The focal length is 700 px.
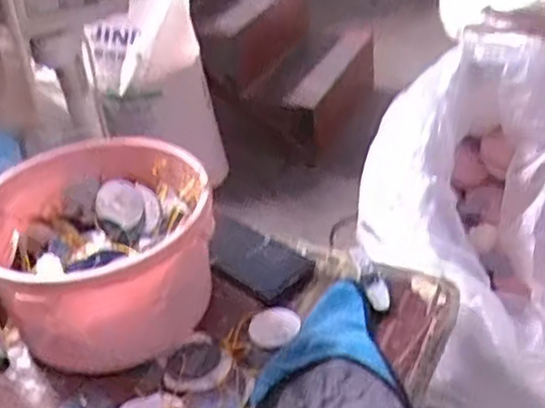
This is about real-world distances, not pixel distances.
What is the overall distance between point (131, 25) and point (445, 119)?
46.94 inches

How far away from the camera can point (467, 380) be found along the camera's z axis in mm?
727

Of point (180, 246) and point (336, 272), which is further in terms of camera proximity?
point (336, 272)

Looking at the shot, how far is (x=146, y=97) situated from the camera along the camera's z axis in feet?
6.145

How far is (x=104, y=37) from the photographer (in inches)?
70.91

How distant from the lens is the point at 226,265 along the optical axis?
0.734 metres

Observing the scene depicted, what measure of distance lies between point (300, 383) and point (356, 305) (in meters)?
0.104

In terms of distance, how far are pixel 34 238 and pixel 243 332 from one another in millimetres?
222

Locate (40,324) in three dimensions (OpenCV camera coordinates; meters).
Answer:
(-0.206, 0.107, 0.621)

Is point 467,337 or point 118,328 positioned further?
point 467,337

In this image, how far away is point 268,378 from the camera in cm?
61.5

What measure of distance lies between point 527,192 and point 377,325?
10.86 inches

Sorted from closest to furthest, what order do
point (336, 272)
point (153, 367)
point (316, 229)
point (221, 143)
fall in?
point (153, 367) < point (336, 272) < point (316, 229) < point (221, 143)

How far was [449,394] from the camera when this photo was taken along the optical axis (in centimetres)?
74.3

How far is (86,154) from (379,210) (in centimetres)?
38.4

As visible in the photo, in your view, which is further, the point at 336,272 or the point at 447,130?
the point at 447,130

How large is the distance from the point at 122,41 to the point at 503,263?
1.273 metres

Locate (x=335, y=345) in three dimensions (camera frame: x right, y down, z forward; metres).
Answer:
(0.057, 0.128, 0.630)

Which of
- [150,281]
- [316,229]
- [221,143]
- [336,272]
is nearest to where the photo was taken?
[150,281]

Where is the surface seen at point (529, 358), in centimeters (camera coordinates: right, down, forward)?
(25.9, 15.6, 69.8)

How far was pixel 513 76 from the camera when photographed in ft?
2.497

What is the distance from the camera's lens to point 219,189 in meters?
2.196

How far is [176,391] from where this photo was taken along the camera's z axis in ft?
1.992
